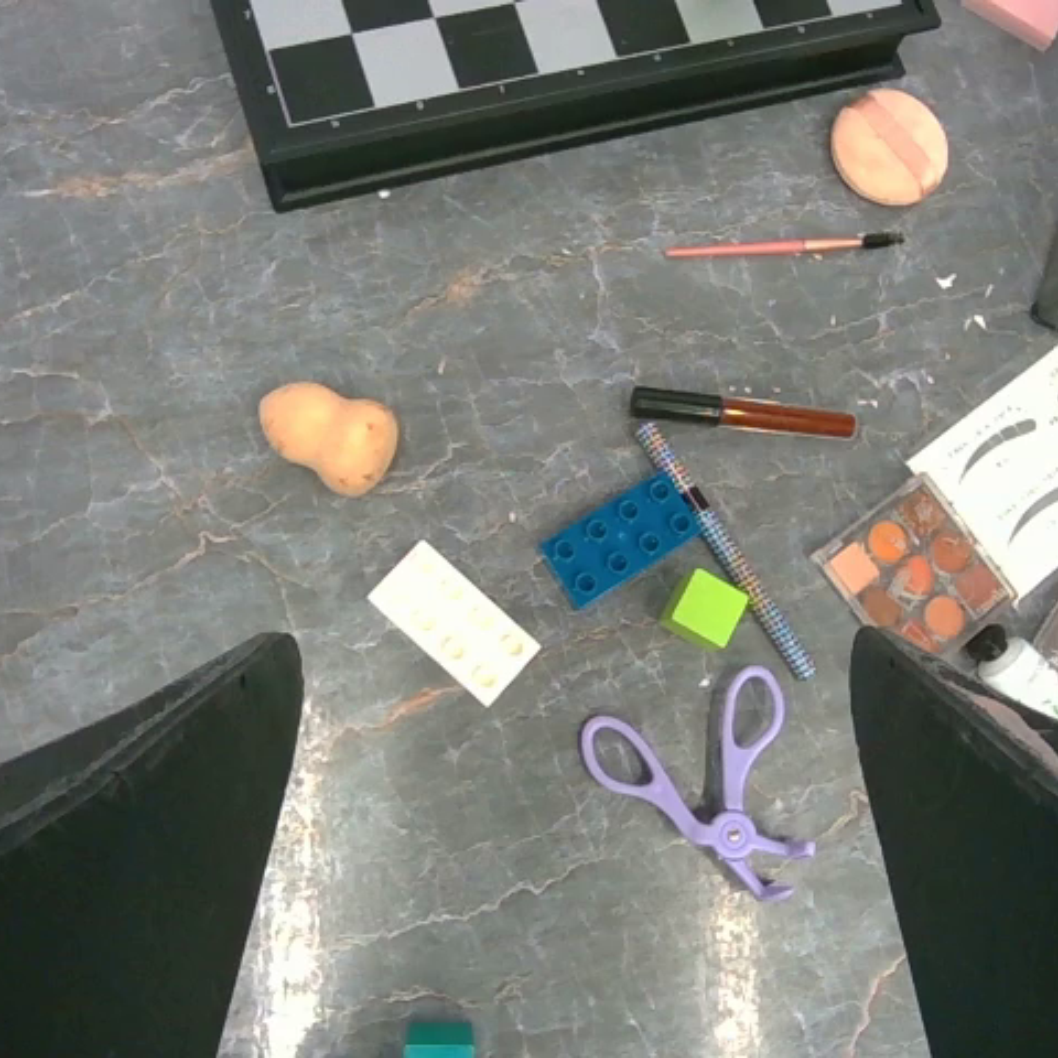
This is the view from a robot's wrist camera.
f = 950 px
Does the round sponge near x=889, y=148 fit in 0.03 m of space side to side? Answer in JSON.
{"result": false}
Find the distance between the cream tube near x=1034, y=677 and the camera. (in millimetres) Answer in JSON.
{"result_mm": 400}
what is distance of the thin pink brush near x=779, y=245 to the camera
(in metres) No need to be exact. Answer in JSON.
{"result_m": 0.44}
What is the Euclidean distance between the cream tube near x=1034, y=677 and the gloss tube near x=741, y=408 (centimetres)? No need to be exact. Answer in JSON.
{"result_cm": 17}
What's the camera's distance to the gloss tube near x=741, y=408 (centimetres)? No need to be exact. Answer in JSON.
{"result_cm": 41}
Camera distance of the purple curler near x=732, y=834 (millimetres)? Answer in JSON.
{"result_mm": 375}
